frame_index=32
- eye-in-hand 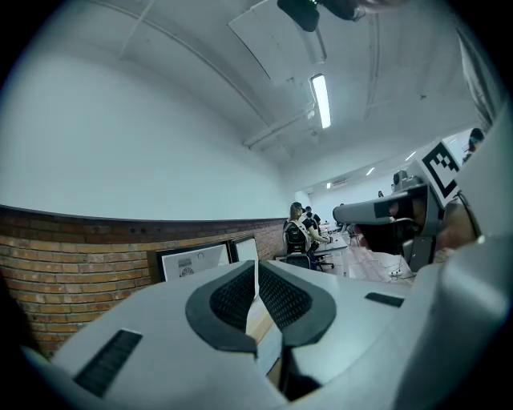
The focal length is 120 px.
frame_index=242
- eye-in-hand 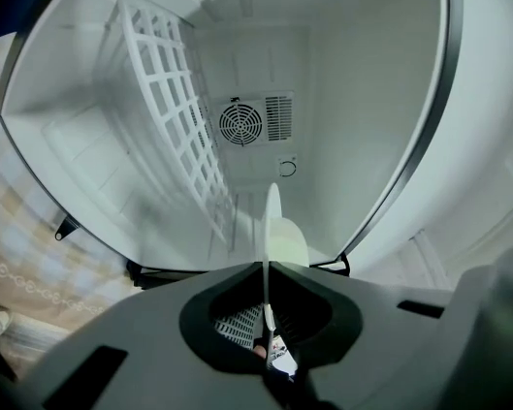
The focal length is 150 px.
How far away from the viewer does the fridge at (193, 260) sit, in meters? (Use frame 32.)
0.696 metres.
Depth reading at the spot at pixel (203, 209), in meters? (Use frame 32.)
1.001 metres.
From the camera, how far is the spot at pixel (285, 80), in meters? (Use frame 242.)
0.190 metres.
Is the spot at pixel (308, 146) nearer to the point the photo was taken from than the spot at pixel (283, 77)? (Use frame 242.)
No.
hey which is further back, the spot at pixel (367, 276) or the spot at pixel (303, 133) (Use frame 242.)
The spot at pixel (367, 276).
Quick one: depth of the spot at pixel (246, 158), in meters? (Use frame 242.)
0.306 metres.
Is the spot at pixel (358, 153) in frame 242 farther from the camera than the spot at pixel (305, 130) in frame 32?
No.
